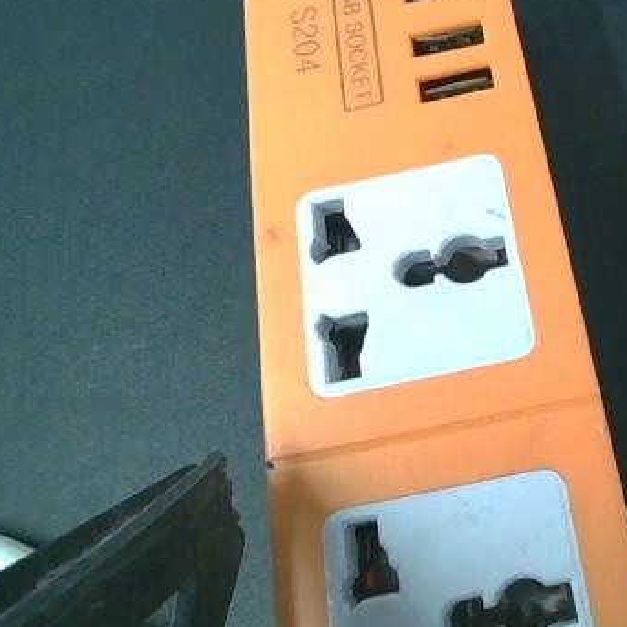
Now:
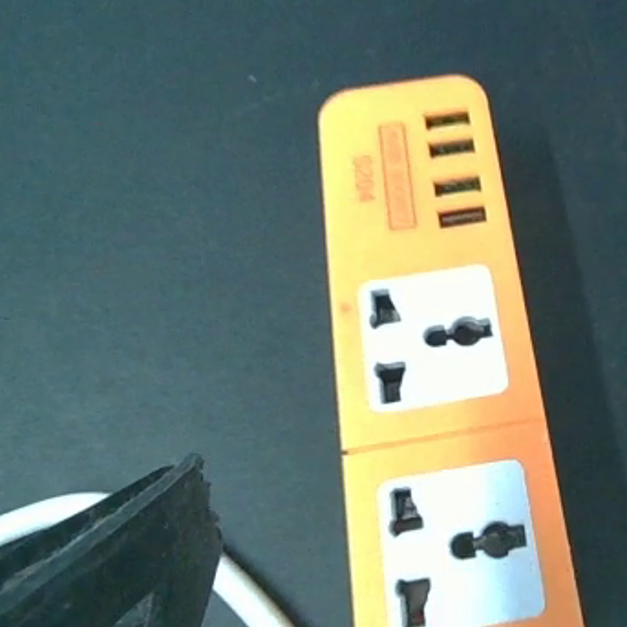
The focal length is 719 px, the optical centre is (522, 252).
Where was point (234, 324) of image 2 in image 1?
[154, 274]
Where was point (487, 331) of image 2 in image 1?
[500, 259]
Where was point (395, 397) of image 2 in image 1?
[353, 371]
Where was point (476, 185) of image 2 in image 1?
[476, 37]
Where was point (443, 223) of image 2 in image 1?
[426, 97]
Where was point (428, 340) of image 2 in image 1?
[405, 278]
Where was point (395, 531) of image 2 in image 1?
[354, 596]
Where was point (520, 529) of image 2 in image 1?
[563, 590]
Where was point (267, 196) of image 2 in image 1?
[201, 97]
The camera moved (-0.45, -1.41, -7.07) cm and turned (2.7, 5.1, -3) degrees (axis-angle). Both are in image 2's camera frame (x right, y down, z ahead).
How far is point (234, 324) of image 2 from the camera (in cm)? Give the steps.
Match in image 1: (154, 274)
Lens distortion: small
Without the rotation = (154, 274) rotated by (-2.7, -5.1, 3) degrees = (67, 288)
Shift in x = 67 − 234 = -167 px
Pixels from centre = 67 − 522 = -455 px
Depth = (focal length × move right − pixels from centre × move ahead) / shift = (719 × (-0.45) − (-455) × (-7.07)) / (-167) = (-323.55 − 3216.85) / (-167) = -3540.4 / (-167) = 21.2 cm
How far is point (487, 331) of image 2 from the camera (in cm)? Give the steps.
Match in image 1: (500, 259)
Lens distortion: small
Without the rotation = (500, 259) rotated by (-2.7, -5.1, 3) degrees = (434, 290)
Shift in x = 434 − 487 = -53 px
Pixels from centre = 434 − 522 = -88 px
Depth = (focal length × move right − pixels from centre × move ahead) / shift = (719 × (-0.45) − (-88) × (-7.07)) / (-53) = (-323.55 − 622.16) / (-53) = -945.71 / (-53) = 17.8 cm
